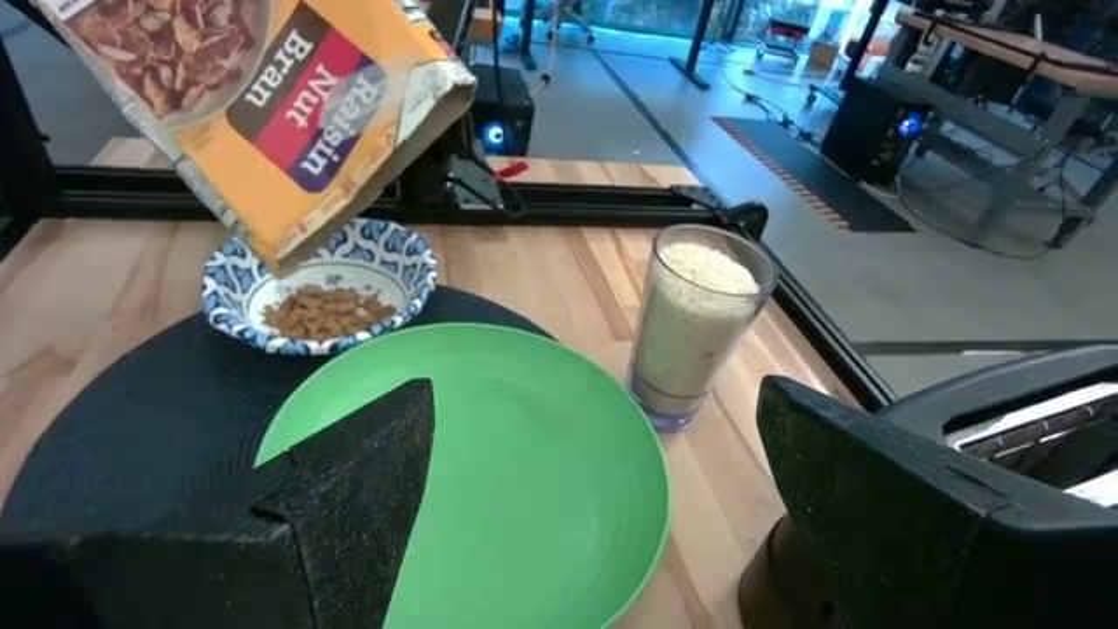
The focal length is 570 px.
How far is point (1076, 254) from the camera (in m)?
2.923
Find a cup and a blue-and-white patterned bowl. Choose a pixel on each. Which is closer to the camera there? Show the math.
Cup: pixel (711, 271), depth: about 39.3 cm
Blue-and-white patterned bowl: pixel (374, 259), depth: about 53.0 cm
Comparison: 39.3 < 53.0
Closer to the camera: cup
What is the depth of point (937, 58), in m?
3.286
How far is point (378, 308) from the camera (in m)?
0.498
